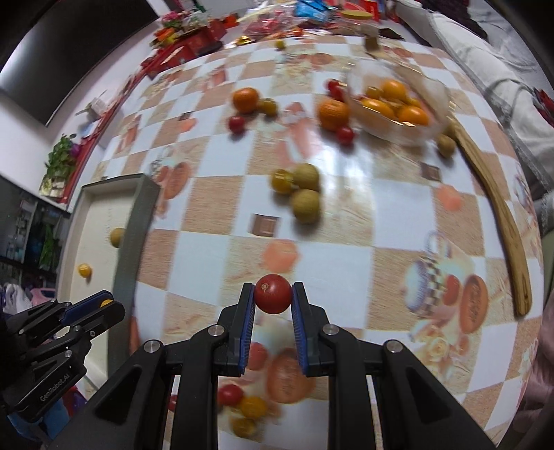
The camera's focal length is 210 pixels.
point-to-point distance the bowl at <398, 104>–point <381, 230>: 14.2 centimetres
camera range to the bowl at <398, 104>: 16.4 centimetres
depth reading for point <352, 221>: 17.2 centimetres
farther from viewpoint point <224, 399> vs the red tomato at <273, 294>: point <224, 399>
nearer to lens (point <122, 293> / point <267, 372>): point <267, 372>
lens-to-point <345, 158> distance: 19.1 centimetres
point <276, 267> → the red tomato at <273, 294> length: 7.0 centimetres
